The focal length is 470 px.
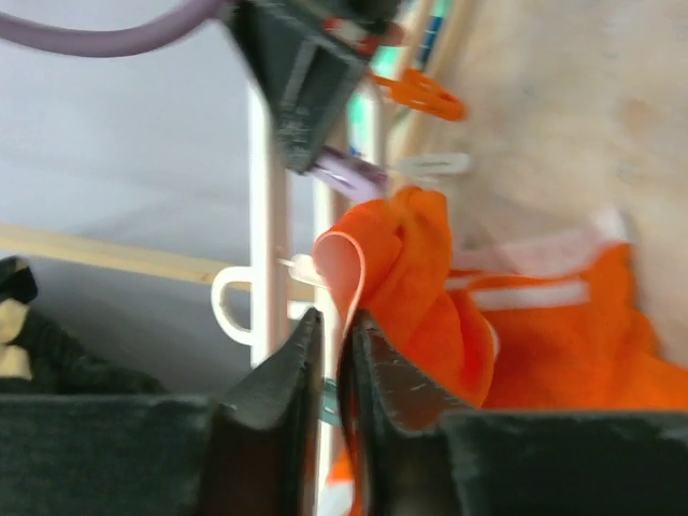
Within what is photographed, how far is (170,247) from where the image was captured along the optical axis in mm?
653

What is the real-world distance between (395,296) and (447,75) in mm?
285

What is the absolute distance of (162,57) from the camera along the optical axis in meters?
0.560

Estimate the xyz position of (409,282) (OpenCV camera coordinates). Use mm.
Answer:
(21, 8, 151)

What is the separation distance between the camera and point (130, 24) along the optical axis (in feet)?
1.765

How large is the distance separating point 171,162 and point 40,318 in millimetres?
245

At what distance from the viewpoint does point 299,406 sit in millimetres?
76

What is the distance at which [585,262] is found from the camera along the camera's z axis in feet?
0.691

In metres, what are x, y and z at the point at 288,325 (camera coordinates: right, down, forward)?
(-0.030, 0.036, 0.248)

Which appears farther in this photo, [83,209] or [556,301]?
[83,209]

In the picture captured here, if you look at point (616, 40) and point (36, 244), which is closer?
point (616, 40)

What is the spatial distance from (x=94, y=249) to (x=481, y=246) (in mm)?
306

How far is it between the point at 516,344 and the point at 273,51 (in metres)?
0.171

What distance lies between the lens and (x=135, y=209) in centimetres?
62.4

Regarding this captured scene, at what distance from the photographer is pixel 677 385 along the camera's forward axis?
155mm

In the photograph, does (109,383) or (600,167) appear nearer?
(600,167)

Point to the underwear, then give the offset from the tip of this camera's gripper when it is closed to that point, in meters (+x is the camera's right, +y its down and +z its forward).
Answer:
(540, 344), offset (0.087, 0.018, 0.054)

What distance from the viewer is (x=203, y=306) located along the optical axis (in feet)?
2.249
